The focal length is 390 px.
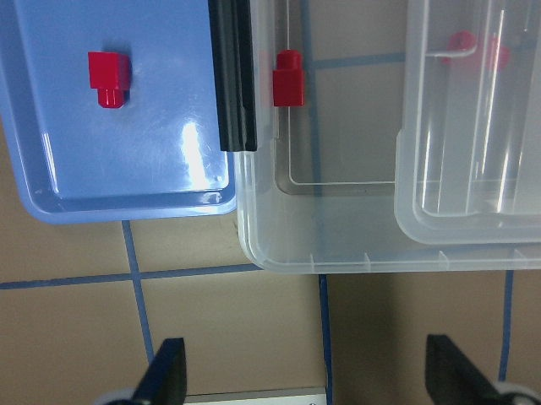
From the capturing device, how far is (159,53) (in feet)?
1.411

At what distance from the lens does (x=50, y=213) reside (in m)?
0.448

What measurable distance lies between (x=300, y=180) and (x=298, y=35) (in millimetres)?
159

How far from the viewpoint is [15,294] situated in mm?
508

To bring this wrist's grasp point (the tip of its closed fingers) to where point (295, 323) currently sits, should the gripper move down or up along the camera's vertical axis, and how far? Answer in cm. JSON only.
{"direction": "down", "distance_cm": 10.0}

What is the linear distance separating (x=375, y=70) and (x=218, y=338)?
1.269 ft

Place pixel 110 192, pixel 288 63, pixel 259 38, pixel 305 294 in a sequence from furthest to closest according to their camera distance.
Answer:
pixel 305 294
pixel 110 192
pixel 288 63
pixel 259 38

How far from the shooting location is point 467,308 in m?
0.506

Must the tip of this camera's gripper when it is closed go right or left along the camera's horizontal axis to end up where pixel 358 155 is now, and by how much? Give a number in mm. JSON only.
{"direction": "right", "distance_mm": 88}

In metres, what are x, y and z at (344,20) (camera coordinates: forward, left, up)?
(0.419, -0.077, 0.196)

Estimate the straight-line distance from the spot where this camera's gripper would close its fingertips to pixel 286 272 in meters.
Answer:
0.151

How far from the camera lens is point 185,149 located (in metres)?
0.456

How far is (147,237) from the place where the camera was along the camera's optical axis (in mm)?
486

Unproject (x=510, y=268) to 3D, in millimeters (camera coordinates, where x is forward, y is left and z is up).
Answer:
(313, -190, -52)

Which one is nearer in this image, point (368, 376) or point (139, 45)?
point (139, 45)

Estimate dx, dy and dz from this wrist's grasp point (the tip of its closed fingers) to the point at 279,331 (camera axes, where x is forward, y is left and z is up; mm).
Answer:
(358, 4, -111)

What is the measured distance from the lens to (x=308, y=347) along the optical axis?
0.523m

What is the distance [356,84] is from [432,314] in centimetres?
30.8

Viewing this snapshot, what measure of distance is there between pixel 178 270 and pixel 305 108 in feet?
0.833

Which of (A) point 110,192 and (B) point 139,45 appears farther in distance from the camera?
(A) point 110,192

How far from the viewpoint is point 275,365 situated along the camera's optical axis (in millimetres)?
532

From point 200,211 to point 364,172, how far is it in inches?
7.72

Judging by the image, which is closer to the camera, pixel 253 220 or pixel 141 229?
pixel 253 220

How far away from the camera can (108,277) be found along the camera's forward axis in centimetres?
50.0

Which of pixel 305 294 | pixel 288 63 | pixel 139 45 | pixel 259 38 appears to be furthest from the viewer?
pixel 305 294

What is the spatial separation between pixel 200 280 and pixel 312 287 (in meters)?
0.143

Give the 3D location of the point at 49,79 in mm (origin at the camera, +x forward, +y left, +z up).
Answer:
(437, 250, 140)
